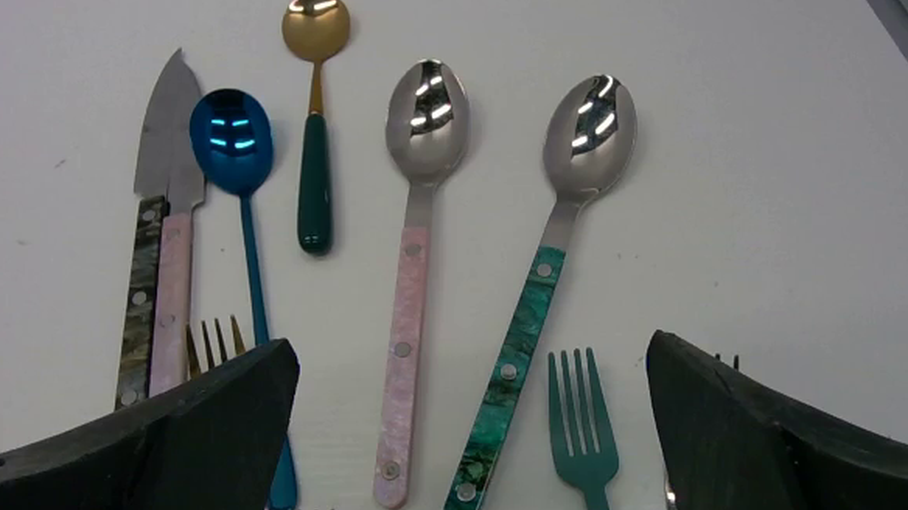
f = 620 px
Cropping slivers off the image's lower edge, which object is lost sooner, the teal fork @ 583,447 or the gold fork @ 188,338? Answer in JSON. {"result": "the teal fork"}
Keeping the gold fork @ 188,338 visible while masking the teal fork @ 583,447, from which side of the image should a card slide in: left or right? Answer in JSON. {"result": "right"}
If the teal riveted handle @ 496,409 and the gold fork @ 188,338 traded places, would the gold fork @ 188,338 end up to the left or right of the teal riveted handle @ 496,409? Answer in JSON. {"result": "right"}
